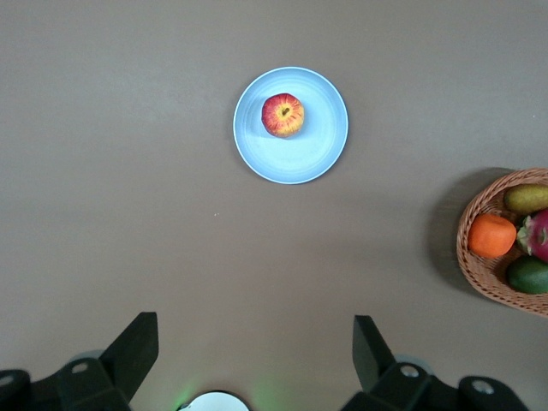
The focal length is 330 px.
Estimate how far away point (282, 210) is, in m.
0.628
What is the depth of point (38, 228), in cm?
64.3
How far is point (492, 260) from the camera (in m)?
0.621
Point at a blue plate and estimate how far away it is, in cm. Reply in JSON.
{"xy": [297, 158], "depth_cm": 60.1}
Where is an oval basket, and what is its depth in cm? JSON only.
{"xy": [484, 273], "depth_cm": 61.5}
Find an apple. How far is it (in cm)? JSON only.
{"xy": [282, 117], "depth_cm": 53.0}
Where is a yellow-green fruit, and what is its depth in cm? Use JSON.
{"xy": [524, 199], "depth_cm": 55.6}
